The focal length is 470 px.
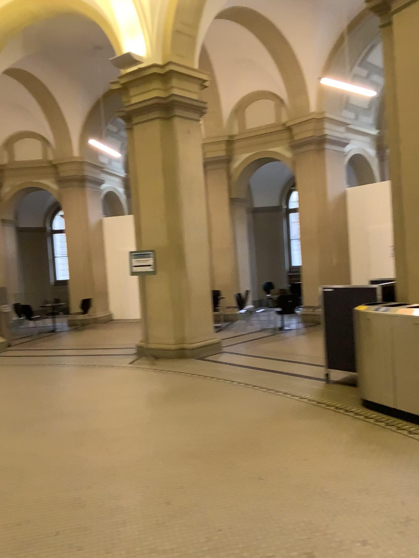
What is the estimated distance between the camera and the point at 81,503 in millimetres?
3088

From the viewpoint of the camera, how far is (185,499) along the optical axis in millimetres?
3045

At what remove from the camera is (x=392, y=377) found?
4242 mm

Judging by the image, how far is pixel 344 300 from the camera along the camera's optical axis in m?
4.86

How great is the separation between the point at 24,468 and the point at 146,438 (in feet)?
3.34

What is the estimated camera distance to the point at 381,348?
14.0 feet

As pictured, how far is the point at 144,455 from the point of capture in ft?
12.4

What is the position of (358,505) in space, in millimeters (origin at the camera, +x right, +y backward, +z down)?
(900, -2840, 1394)

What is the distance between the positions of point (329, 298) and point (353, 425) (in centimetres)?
136

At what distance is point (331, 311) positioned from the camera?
498 centimetres

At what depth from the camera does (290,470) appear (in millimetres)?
3340

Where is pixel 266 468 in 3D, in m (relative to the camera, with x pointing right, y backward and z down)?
(0.41, -3.40, 1.40)

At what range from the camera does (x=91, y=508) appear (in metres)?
3.02

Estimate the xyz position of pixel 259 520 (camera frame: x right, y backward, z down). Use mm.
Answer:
(291, -2748, 1439)
